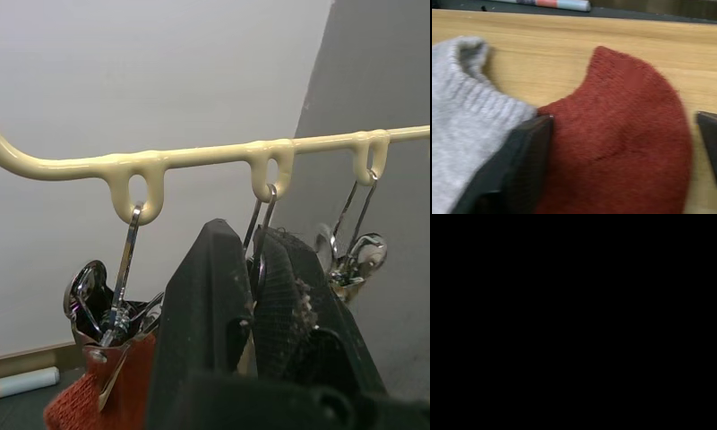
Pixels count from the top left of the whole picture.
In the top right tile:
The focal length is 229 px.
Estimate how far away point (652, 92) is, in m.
0.115
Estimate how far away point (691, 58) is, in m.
0.145
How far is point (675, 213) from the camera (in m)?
0.091
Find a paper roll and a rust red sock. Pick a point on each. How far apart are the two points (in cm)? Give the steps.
Paper roll: at (527, 0), depth ≈ 94.7 cm
Rust red sock: at (617, 138), depth ≈ 10.2 cm
Offset in the image plane ≈ 52.8 cm
Depth offset = 94.7 - 10.2 = 84.5 cm
Total distance = √(offset in the image plane² + depth offset²) = √(52.8² + 84.5²) = 99.6 cm
